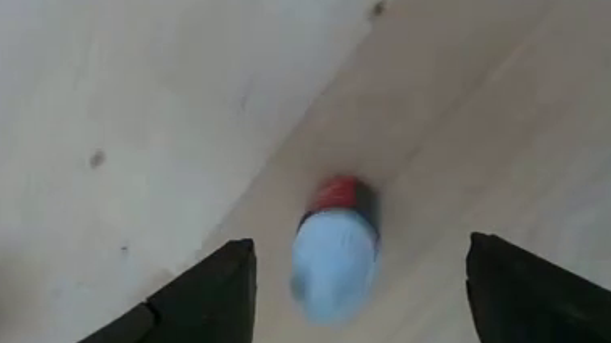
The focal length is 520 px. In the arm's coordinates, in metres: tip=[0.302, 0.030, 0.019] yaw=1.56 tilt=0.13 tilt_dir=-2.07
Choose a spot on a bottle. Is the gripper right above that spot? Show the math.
Bottle: at (334, 250)
Where the gripper would land: (357, 244)
Error right in the image ≈ -0.005 m
Error up in the image ≈ -0.001 m
Image right, in the arm's axes = (cos(yaw), sin(yaw)) = (cos(1.56), sin(1.56)) = (0.011, 1.000)
Image up, in the arm's axes = (-sin(yaw), cos(yaw)) = (-1.000, 0.011)
Move = error right × image right + error up × image up = -0.005 × (0.011, 1.000) + (-0.001) × (-1.000, 0.011) = (0.001, -0.005) m
New position = tip + move = (0.302, 0.030) + (0.001, -0.005) = (0.303, 0.025) m
Distance to move = √(0.001² + (-0.005)²) = 0.005 m
Lined up (within 0.02 m)? 0.005 < 0.02, so yes
